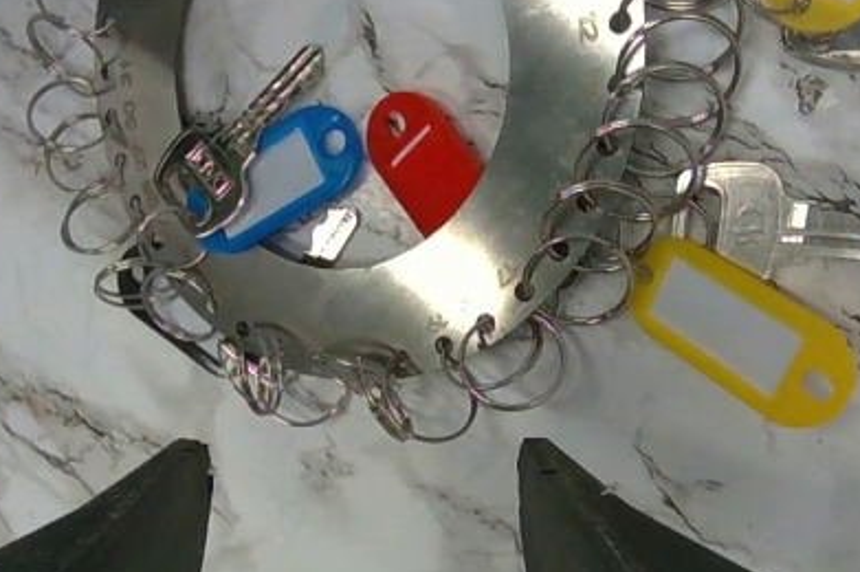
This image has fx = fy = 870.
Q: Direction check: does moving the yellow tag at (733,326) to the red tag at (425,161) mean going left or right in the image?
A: left
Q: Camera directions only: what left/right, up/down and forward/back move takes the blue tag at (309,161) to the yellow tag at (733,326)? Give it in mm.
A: right: 85 / down: 39 / back: 38
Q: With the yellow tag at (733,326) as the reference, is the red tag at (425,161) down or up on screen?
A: up
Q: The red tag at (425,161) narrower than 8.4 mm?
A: no
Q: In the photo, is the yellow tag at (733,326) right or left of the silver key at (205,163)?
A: right
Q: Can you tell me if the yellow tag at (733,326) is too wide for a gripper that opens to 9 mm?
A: yes
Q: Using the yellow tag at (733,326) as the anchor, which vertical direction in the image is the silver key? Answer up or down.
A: up
